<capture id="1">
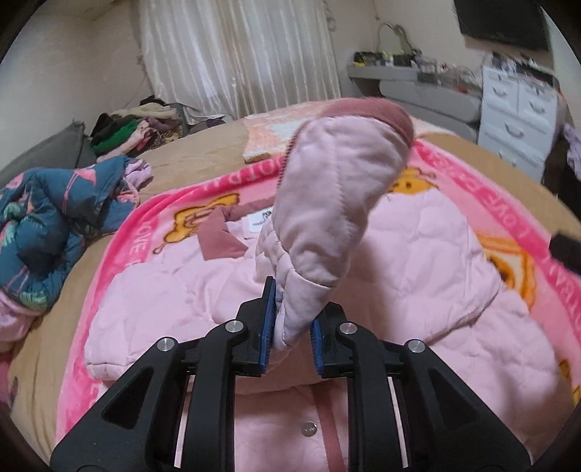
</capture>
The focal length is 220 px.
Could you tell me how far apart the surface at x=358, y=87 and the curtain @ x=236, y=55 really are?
around 1.55 m

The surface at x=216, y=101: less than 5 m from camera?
yes

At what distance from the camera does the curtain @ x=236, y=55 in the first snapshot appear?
around 1.82 m

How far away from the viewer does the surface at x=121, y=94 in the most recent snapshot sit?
around 1.70 m

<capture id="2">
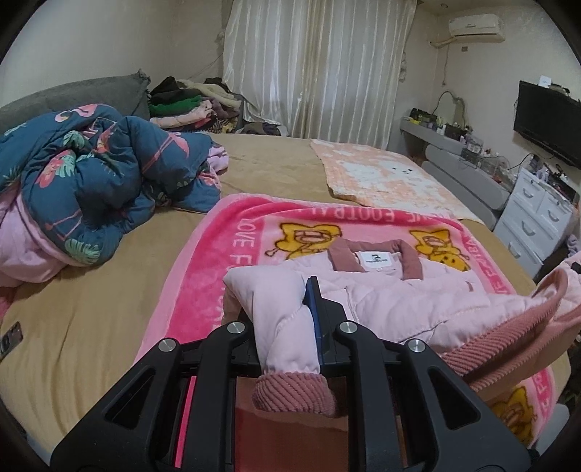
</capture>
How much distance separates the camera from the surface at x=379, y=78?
around 2.09 m

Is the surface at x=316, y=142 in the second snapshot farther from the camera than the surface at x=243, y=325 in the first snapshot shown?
yes

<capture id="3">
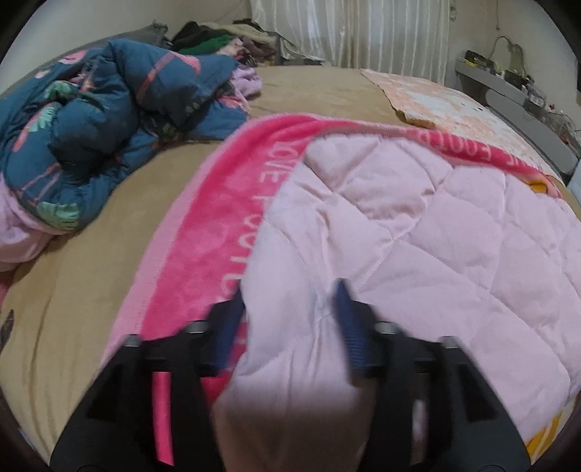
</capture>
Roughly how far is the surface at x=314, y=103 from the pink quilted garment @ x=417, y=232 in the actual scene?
around 0.59 m

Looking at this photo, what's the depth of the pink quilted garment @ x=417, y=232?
around 0.13 m

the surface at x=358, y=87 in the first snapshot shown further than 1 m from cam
yes

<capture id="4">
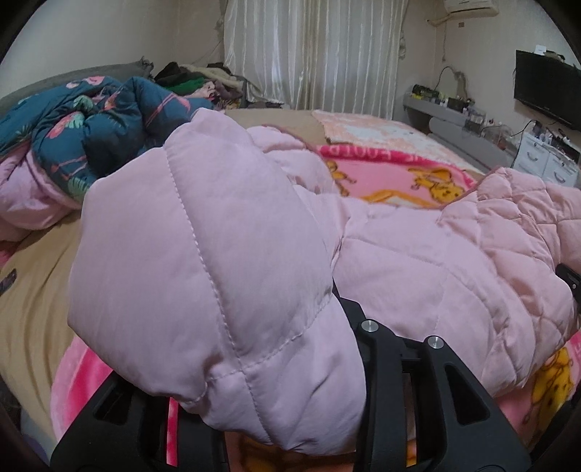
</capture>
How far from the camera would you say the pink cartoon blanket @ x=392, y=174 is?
around 0.57 m

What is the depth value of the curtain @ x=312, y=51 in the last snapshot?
around 1.95 m

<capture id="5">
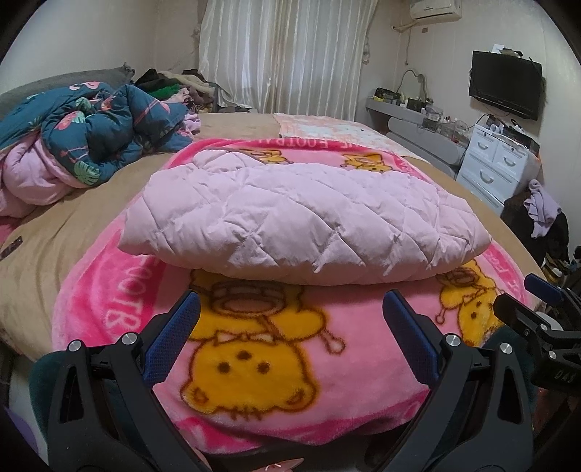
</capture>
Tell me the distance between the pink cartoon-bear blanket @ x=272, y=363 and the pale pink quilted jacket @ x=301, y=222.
around 0.16 m

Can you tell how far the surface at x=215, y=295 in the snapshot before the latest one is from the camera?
around 0.05 m

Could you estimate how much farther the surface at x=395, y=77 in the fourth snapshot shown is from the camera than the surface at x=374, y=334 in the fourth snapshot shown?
around 2.00 m

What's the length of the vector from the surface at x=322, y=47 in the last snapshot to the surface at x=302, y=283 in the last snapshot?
around 3.06 m

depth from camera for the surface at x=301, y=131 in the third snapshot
around 0.39 m

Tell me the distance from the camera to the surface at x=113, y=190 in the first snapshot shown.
around 0.60 m

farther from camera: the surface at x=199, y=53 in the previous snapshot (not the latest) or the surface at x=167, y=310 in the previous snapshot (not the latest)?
the surface at x=199, y=53 in the previous snapshot (not the latest)

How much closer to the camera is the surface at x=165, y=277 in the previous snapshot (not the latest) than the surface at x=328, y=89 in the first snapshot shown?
2.21 m

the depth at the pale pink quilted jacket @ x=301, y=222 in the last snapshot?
around 0.25 m

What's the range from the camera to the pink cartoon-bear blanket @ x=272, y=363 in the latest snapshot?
around 0.21 m

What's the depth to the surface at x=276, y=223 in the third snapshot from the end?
around 0.15 m

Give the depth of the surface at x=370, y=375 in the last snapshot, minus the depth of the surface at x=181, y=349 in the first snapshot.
0.14 m

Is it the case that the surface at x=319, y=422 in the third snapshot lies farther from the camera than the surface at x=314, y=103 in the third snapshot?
no

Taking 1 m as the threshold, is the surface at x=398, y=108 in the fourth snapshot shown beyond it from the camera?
yes

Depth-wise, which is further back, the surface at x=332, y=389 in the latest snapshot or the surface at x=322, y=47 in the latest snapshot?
the surface at x=322, y=47 in the latest snapshot

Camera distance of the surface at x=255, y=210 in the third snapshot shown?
around 0.28 m

